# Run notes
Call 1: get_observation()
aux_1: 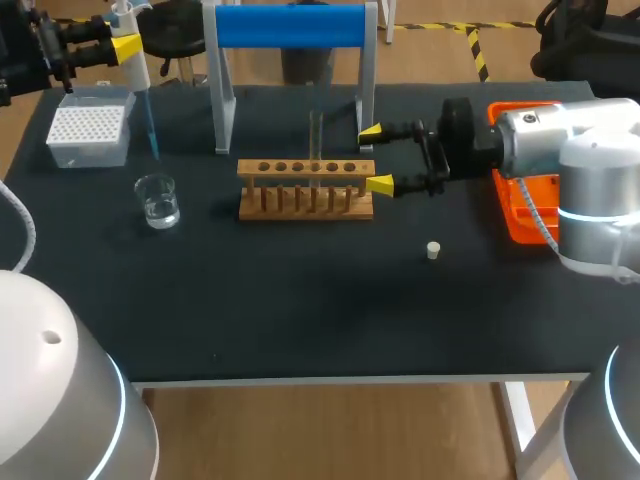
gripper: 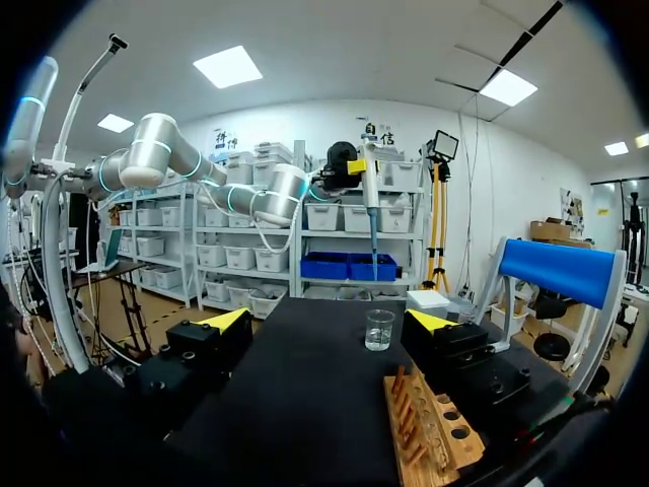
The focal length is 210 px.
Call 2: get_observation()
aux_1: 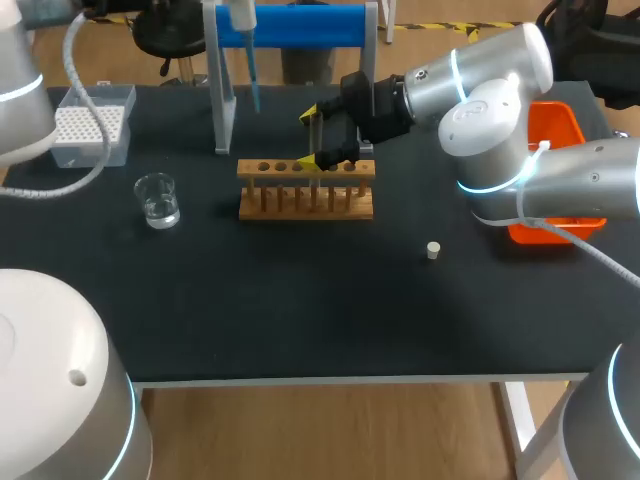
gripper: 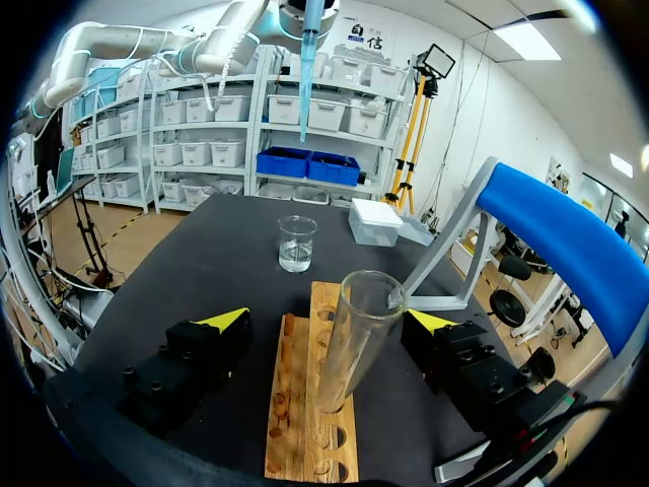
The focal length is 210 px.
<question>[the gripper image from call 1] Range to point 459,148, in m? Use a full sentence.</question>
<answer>As far as I can tell, point 459,148 is 2.21 meters from the camera.</answer>
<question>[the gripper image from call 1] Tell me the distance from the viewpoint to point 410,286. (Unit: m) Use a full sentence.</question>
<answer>Point 410,286 lies at roughly 2.25 meters from the camera.</answer>
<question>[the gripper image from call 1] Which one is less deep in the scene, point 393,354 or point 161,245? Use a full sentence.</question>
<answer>Checking point 393,354 against point 161,245, the one with less depth is point 393,354.</answer>
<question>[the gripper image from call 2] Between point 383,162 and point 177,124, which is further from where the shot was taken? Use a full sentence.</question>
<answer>Checking point 177,124 against point 383,162, the farther from the camera turns out to be point 383,162.</answer>
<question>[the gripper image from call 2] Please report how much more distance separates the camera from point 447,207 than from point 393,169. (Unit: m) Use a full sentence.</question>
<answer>The range offset of point 447,207 beyond point 393,169 is 0.75 meters.</answer>
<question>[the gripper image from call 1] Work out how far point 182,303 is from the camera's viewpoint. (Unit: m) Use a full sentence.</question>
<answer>The depth of point 182,303 is 2.11 meters.</answer>
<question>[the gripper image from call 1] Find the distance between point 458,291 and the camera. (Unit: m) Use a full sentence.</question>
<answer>The distance from the camera to point 458,291 is 2.31 meters.</answer>
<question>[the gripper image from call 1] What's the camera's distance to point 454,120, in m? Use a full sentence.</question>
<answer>The distance between the lens and point 454,120 is 2.19 meters.</answer>
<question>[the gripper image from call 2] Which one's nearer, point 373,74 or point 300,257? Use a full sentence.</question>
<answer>Between point 373,74 and point 300,257, the one that comes first in depth is point 300,257.</answer>
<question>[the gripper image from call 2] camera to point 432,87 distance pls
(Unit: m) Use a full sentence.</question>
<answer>Measured from the camera, point 432,87 is 1.32 meters away.</answer>
